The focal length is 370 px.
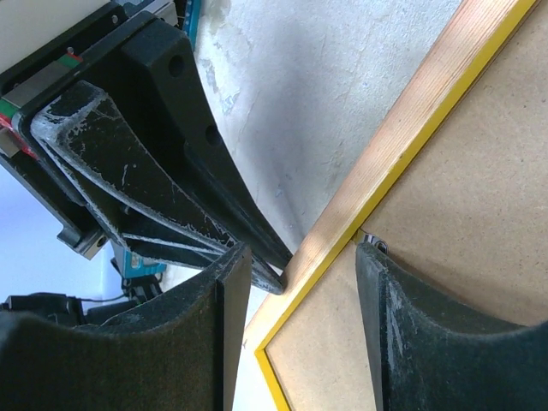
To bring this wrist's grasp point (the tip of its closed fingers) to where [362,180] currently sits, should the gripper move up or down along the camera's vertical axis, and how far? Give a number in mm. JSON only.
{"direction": "up", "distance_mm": 27}

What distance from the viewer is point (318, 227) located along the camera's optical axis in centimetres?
16.7

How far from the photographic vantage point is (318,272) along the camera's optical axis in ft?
0.572

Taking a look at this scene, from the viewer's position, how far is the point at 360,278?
0.144 m

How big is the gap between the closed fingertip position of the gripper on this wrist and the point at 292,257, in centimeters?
3.8

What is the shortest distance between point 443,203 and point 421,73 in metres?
0.044

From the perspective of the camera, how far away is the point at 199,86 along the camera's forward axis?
149mm

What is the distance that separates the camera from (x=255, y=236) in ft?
0.587

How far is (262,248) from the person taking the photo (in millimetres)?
182

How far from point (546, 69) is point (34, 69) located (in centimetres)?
15.1

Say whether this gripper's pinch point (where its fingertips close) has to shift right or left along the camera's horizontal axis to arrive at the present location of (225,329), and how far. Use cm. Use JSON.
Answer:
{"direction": "left", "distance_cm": 2.6}

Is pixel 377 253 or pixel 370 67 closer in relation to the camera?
pixel 377 253

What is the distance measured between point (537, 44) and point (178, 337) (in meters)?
0.116

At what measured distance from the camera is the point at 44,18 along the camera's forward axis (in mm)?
121

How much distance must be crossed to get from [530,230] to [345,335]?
9.5 cm

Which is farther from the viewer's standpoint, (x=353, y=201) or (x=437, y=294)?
(x=353, y=201)

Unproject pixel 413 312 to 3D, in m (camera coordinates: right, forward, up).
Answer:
(0.030, 0.076, -0.023)

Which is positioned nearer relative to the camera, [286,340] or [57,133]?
[57,133]

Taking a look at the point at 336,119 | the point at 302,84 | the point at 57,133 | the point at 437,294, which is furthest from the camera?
the point at 302,84

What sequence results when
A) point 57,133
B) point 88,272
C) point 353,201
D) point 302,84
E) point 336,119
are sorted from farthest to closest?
point 88,272
point 302,84
point 336,119
point 353,201
point 57,133

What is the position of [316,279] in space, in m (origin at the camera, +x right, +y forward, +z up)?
(0.021, 0.179, -0.036)

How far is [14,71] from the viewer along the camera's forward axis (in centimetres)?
11.9

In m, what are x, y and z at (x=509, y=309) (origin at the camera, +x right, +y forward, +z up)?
(0.072, 0.106, -0.032)

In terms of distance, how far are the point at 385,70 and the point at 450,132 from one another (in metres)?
0.045

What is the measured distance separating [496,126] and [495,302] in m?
0.055

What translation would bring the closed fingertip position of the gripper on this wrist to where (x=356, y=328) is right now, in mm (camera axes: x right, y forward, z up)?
(24, 13, -37)

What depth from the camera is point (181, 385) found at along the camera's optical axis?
0.228ft
